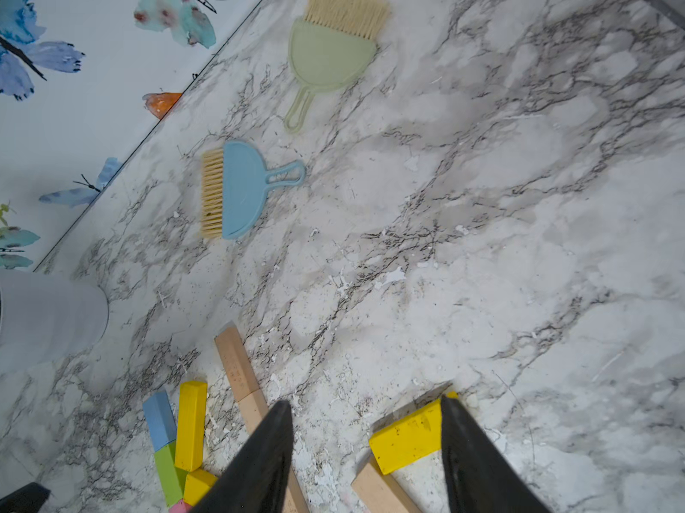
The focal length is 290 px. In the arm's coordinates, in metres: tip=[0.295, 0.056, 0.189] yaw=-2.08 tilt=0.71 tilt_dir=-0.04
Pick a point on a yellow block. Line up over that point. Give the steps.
Yellow block: at (409, 439)
Where the gripper would land: (433, 345)
Gap right in the image ≈ -0.022 m
Gap up in the image ≈ -0.074 m
Image right, in the arm's axes = (cos(yaw), sin(yaw)) = (cos(-2.08), sin(-2.08)) = (-0.487, -0.873)
Image up, in the arm's axes = (-sin(yaw), cos(yaw)) = (0.873, -0.487)
Move = gap right · image right + gap up · image up = -0.022 · (-0.487, -0.873) + (-0.074) · (0.873, -0.487) = (-0.054, 0.055) m
Target = tip + move = (0.295, 0.056) + (-0.054, 0.055) = (0.241, 0.111) m
Length of the move = √((-0.054)² + 0.055²) = 0.077 m
Lined up before the move (within 0.02 m)? 0.077 ≥ 0.02, so no
